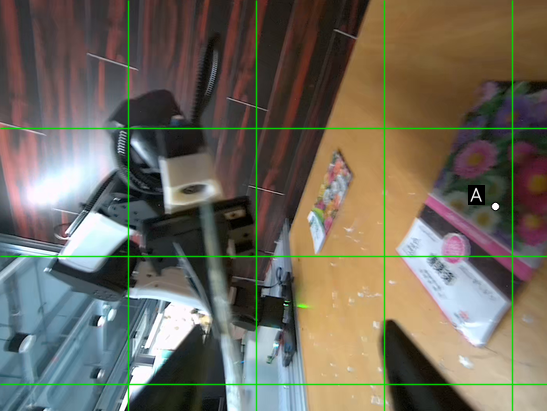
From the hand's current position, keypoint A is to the right.
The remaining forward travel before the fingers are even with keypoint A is 4.2 in.
